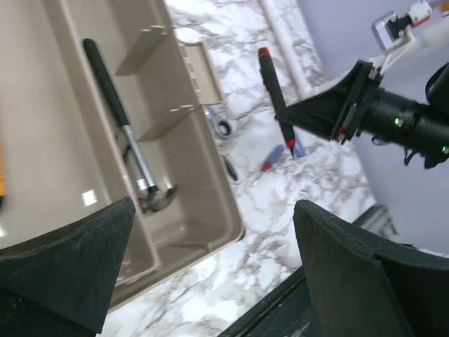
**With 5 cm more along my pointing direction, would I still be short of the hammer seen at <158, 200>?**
Yep.

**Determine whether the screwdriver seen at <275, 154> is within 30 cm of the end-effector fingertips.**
Nope.

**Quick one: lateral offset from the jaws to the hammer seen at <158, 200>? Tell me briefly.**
Just about 7.7 cm left.

